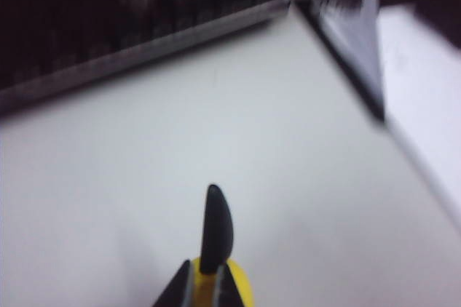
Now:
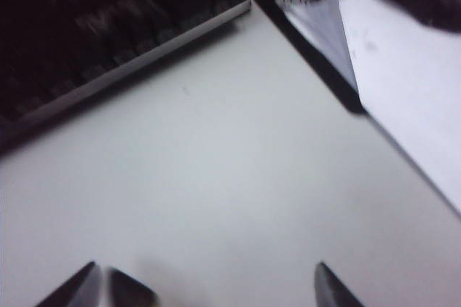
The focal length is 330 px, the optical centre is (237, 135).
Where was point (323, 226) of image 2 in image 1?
[341, 223]
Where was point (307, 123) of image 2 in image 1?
[334, 123]
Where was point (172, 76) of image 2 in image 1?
[204, 59]
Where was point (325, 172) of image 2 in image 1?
[348, 172]
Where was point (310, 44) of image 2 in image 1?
[343, 49]
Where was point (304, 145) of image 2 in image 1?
[329, 143]
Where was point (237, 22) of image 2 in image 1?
[273, 20]
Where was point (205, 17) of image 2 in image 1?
[245, 6]
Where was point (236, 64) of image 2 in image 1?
[268, 57]
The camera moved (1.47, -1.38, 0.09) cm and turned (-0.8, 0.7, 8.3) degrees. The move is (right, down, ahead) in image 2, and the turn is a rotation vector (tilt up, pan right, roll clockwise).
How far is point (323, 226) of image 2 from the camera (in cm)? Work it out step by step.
In image 1: (341, 223)
Lens distortion: small
With the camera's turn undone = (341, 223) rotated by (0.8, -0.7, -8.3) degrees = (347, 202)
Parallax in x = 347 - 323 = 24 px
Pixels from centre = 347 - 237 = 110 px
Depth = (focal length × move right - pixels from centre × move ahead) / parallax = (330 × 1.47 - 110 × 0.09) / 24 = (485.1 - 9.9) / 24 = 475.2 / 24 = 19.8 cm
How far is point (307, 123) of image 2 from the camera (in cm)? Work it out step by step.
In image 1: (334, 123)
Lens distortion: small
With the camera's turn undone = (334, 123) rotated by (0.8, -0.7, -8.3) degrees = (327, 105)
Parallax in x = 327 - 307 = 20 px
Pixels from centre = 327 - 237 = 90 px
Depth = (focal length × move right - pixels from centre × move ahead) / parallax = (330 × 1.47 - 90 × 0.09) / 20 = (485.1 - 8.1) / 20 = 477 / 20 = 23.9 cm
